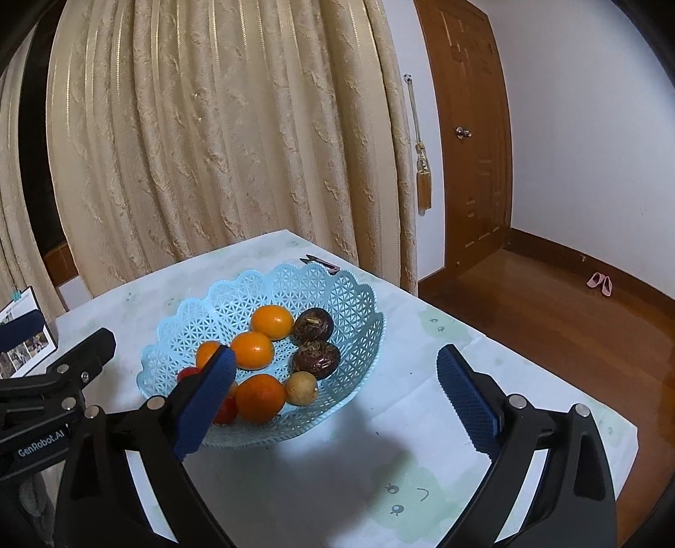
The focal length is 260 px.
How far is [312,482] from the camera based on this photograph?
127 mm

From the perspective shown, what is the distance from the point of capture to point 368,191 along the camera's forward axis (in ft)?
2.86

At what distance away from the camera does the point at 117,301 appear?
0.40 meters

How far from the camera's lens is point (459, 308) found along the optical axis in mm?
1415

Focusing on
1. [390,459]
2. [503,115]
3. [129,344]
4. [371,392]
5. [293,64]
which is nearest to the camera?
[390,459]

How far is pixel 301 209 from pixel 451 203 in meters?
0.97

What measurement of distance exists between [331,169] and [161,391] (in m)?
0.78

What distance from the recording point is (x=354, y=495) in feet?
0.38

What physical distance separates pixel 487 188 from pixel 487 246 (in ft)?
1.53

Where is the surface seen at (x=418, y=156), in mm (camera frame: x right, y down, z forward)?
(380, -548, 1092)

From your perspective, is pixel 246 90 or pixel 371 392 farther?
pixel 246 90

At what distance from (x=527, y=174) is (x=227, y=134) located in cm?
215.3

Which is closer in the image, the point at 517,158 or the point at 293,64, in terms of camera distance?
the point at 293,64

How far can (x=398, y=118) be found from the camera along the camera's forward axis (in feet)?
2.59

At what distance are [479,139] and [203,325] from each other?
5.892 ft

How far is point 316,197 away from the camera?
32.90 inches

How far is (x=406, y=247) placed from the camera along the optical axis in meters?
1.01

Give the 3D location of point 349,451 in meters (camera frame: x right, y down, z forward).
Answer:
(0.008, 0.119, 0.146)

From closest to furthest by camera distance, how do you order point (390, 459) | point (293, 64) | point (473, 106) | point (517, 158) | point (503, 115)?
point (390, 459) → point (293, 64) → point (473, 106) → point (503, 115) → point (517, 158)

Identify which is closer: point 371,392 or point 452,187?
point 371,392

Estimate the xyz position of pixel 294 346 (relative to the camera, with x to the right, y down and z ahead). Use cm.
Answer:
(-4.2, 7.1, 24.7)

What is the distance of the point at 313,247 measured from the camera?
48.1cm

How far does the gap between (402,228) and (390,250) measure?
99 mm
